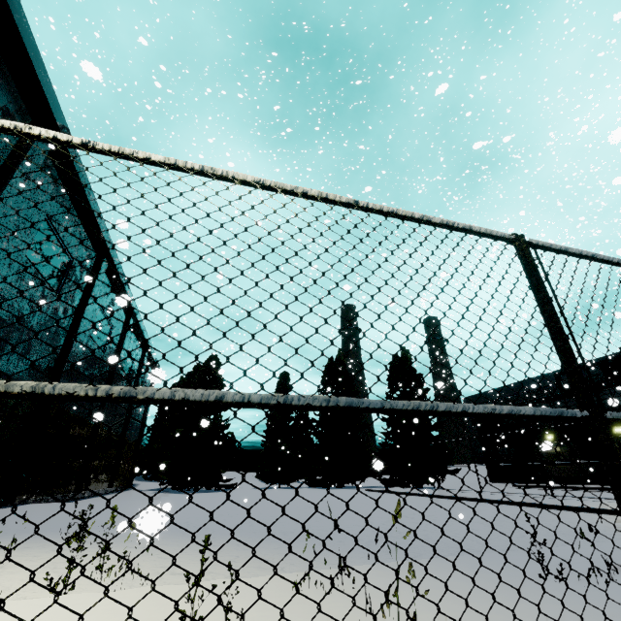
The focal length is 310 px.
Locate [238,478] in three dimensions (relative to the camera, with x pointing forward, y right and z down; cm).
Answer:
(5234, -1219, 2838)

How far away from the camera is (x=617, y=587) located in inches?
119

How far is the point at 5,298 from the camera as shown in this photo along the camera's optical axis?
1349 cm

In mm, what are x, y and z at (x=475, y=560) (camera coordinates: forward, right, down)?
(4039, 2152, 3250)

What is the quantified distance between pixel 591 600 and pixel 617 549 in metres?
2.79

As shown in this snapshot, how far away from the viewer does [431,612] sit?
100 inches

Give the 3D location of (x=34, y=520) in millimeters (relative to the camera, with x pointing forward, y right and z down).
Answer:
(9688, -8613, 6554)

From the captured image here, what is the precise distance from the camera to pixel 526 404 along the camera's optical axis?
3334cm

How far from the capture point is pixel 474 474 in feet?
203

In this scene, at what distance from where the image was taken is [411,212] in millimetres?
2617

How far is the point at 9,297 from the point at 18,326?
1680mm

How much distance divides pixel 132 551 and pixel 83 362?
21385mm

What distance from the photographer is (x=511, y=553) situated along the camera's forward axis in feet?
14.4

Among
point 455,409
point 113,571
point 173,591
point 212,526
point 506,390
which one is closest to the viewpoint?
point 455,409

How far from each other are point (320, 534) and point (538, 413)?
658cm

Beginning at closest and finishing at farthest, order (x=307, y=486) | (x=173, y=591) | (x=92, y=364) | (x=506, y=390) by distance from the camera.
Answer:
(x=173, y=591) → (x=92, y=364) → (x=307, y=486) → (x=506, y=390)

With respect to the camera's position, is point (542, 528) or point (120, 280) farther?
point (120, 280)

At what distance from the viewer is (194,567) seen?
176 inches

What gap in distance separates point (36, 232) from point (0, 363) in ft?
20.5

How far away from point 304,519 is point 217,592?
6941 millimetres

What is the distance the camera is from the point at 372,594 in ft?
9.71

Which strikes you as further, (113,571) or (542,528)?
(542,528)

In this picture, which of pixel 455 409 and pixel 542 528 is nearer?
pixel 455 409
